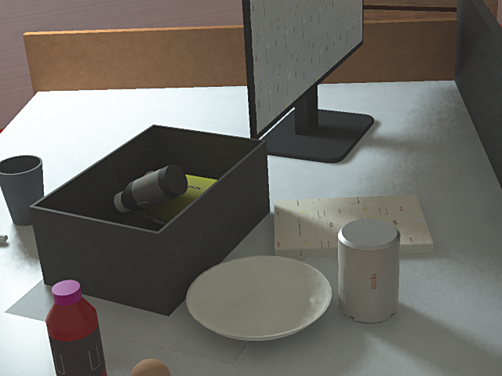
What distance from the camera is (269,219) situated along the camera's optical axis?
49.23 inches

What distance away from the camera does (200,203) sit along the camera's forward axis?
1066 millimetres

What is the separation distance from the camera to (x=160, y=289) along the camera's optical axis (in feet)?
3.356

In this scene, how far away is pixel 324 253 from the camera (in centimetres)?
114.3

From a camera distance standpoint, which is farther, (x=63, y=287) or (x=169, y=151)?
(x=169, y=151)

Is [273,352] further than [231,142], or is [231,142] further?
[231,142]

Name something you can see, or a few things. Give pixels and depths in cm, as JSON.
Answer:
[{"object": "monitor", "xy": [294, 73], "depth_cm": 137.8}, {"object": "bottle", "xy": [74, 333], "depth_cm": 87.6}]

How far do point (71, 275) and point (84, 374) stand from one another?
0.213 meters

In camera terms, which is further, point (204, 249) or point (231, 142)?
point (231, 142)

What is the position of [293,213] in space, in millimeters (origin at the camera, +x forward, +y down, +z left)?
(1234, 38, -64)

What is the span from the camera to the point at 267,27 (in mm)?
1250

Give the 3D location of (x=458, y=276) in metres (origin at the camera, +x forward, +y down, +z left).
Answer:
(1.082, 0.117, -0.273)

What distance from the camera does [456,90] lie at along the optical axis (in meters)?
1.709

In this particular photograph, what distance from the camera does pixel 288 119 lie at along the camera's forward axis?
1589 millimetres

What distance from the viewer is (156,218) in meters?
1.216

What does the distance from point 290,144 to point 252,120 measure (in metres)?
0.234

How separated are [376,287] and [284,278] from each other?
5.81 inches

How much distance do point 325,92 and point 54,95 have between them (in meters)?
0.601
